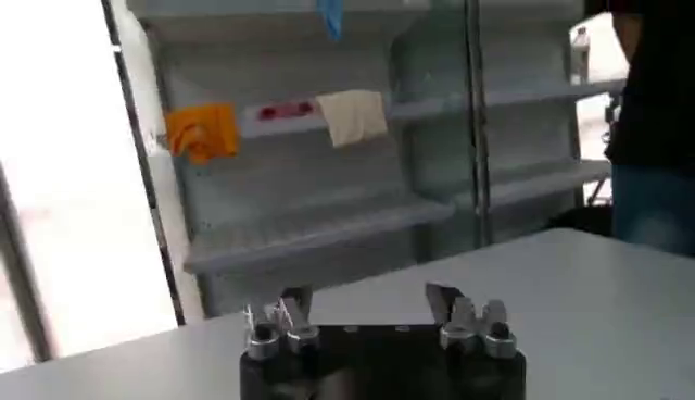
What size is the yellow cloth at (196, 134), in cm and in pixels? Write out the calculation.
Real size ≈ 18.5 cm
Opposite edges: (167, 138), (237, 130)
Size in pixels = √((237 - 167)² + (138 - 130)²) = 70 px
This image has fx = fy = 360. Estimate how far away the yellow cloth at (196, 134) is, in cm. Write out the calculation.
Distance from the camera = focal length · real size / size in pixels = 360 · 18.5 / 70 = 95.1 cm
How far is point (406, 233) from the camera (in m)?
1.604
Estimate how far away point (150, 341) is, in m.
0.496
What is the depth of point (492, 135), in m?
1.712
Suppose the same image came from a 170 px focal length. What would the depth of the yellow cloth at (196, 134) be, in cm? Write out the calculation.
Distance from the camera = focal length · real size / size in pixels = 170 · 18.5 / 70 = 44.9 cm
